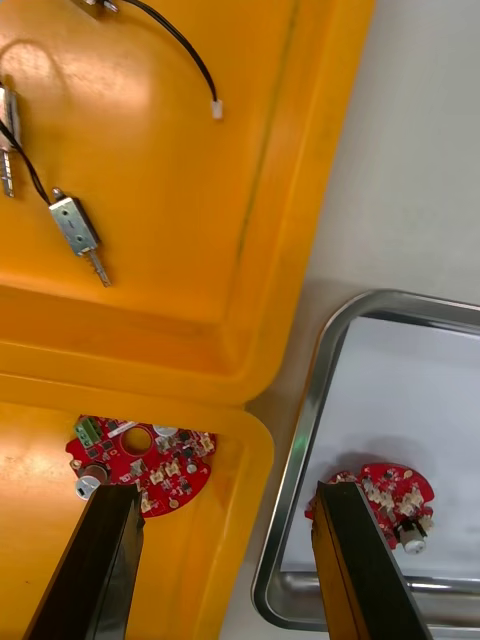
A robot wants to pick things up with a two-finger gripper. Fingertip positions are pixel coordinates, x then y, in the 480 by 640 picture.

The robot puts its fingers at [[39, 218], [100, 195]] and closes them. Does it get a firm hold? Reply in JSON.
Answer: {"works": true}

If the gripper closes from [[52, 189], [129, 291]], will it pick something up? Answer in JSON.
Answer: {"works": false, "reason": "blocked"}

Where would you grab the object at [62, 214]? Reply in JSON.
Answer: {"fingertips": [[21, 233], [139, 246]]}

